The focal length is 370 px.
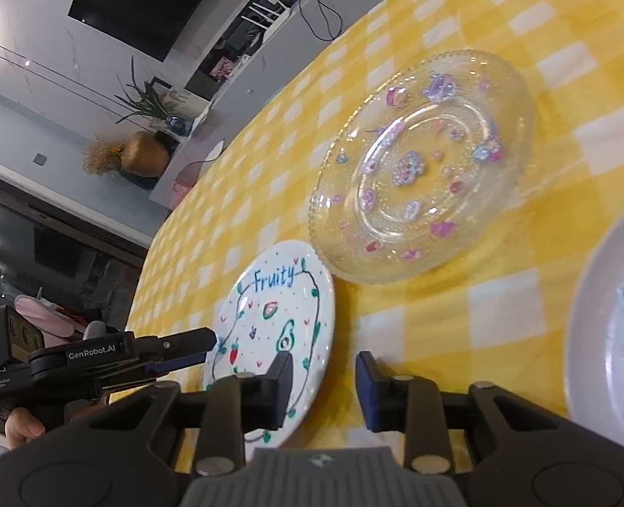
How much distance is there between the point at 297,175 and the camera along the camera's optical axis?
311 millimetres

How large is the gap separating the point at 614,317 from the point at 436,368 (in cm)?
7.3

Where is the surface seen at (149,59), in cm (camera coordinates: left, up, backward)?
(94.3, 112.9, -176.6)

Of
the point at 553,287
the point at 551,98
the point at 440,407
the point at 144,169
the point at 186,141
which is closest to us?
the point at 440,407

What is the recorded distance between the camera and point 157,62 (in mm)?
1794

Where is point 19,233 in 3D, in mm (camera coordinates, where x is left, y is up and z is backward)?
(2411, 204, -2317)

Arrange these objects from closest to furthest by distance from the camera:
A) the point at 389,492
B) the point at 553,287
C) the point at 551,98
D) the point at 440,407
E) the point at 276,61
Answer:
the point at 389,492, the point at 440,407, the point at 553,287, the point at 551,98, the point at 276,61

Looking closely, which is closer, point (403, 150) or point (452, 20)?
point (403, 150)

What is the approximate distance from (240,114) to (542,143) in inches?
74.77

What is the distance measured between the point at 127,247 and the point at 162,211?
0.40m

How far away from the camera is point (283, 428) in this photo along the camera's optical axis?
17.1cm

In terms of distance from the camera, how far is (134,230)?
8.523ft

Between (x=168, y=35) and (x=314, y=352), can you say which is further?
(x=168, y=35)

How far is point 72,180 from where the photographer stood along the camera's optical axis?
7.611 feet

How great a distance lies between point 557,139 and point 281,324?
18.2 cm

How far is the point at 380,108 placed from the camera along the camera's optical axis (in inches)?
9.08

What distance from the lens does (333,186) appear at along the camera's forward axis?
0.24m

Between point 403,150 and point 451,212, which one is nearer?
point 451,212

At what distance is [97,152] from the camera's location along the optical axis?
2.23 meters

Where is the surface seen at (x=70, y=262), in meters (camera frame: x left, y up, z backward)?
(2.087, -0.051, -2.691)

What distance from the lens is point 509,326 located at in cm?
11.7

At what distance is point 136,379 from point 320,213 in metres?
0.19

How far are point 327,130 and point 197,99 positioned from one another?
77.57 inches
